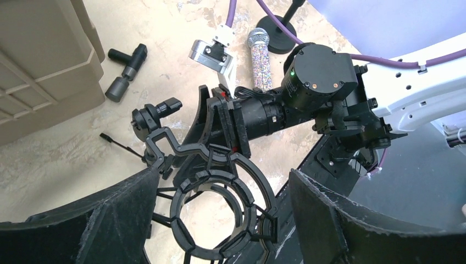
The silver glitter microphone left of the gripper? Answer yes or no.
Answer:
no
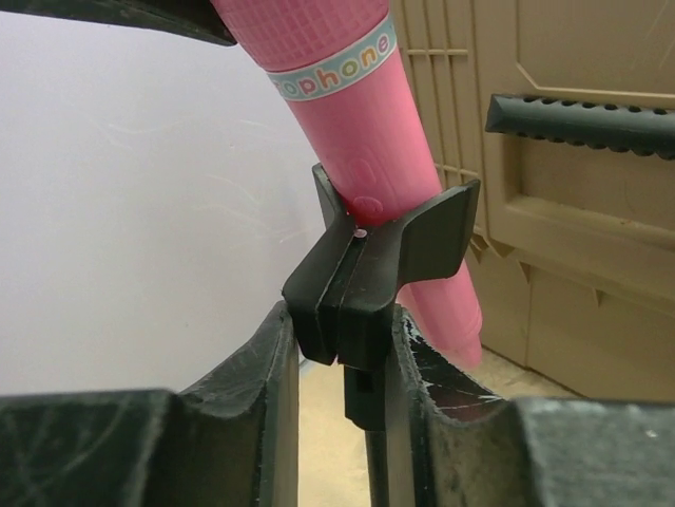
The matte black stand clip @ (387, 248) left of the gripper? Answer yes or no.
Answer:
no
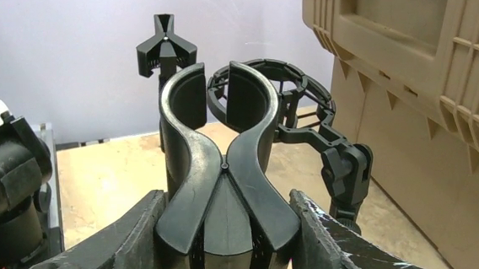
The black shock mount @ (272, 107) left of the gripper? Answer yes or no.
Answer:
no
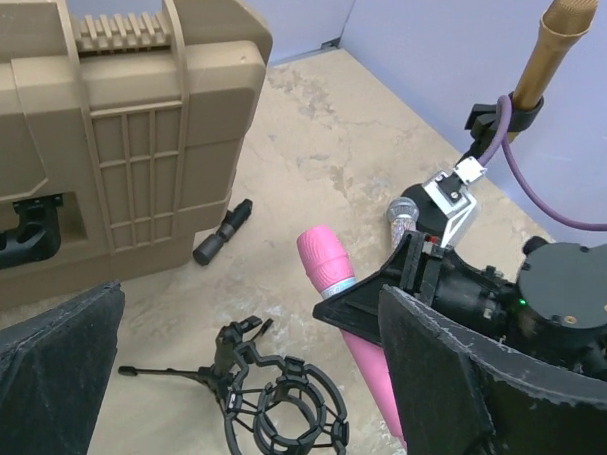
The tan hard case @ (25, 149) left of the gripper? Answer yes or no.
Answer:
yes
